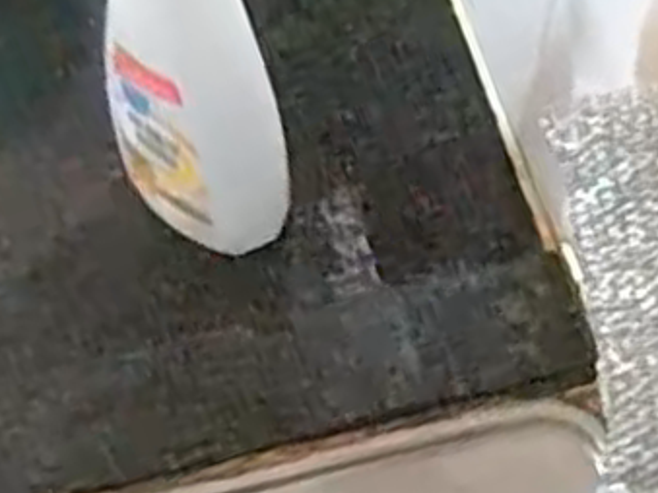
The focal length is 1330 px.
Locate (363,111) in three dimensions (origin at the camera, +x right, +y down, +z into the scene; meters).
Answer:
(0.021, -0.079, 0.795)

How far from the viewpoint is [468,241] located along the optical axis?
742mm

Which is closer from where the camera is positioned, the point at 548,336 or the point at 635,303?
the point at 635,303

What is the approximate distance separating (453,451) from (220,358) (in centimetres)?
13.3

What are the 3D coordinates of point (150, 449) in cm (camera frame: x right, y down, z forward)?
(-9.1, 10.4, 68.4)

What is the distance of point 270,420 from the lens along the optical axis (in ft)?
2.26

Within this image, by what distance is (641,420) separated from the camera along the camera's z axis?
0.34m

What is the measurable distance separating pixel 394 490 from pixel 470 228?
0.16 meters

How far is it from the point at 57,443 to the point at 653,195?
42.6cm

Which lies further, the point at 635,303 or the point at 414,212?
the point at 414,212

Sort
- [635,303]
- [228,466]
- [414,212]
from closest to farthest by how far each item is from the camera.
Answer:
[635,303] → [228,466] → [414,212]

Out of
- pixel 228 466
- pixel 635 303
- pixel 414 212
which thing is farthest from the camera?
pixel 414 212

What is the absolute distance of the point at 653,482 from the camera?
0.34 m

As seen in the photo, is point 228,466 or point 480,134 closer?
point 228,466

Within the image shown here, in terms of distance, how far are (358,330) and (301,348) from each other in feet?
0.11

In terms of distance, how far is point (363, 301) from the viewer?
727mm

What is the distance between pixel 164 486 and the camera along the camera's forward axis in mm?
675

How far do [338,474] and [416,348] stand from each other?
0.08 metres

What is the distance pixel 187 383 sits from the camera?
70.2cm

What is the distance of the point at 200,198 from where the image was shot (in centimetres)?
71.6

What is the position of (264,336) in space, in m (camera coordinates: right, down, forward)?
(-0.034, 0.048, 0.715)

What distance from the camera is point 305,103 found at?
2.614ft
